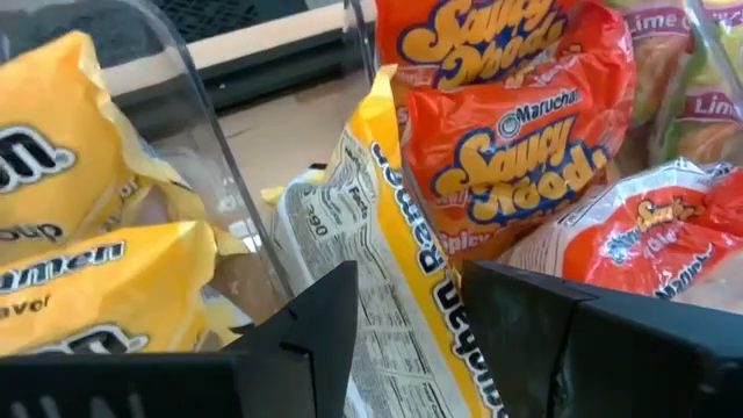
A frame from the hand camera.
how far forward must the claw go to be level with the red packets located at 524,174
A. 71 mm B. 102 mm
A
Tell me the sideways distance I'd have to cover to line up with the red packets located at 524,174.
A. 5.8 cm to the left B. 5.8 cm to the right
B
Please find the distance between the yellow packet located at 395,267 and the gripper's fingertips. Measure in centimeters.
0.5 cm
